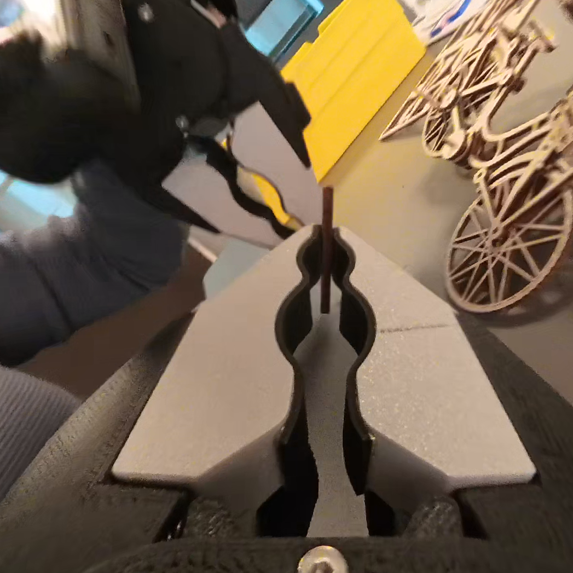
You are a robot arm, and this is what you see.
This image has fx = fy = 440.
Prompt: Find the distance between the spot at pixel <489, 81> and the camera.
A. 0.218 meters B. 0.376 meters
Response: A. 0.218 meters

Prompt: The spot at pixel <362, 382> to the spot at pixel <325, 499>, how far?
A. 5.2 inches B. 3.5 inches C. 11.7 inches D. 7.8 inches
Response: A. 5.2 inches

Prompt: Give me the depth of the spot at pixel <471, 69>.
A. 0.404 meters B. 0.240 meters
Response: B. 0.240 meters

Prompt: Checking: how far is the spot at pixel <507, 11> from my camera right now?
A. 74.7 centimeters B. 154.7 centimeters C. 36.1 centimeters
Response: C. 36.1 centimeters

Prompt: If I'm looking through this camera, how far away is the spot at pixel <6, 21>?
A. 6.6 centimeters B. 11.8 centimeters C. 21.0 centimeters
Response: B. 11.8 centimeters

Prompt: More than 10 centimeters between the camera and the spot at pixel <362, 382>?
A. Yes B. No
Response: B. No

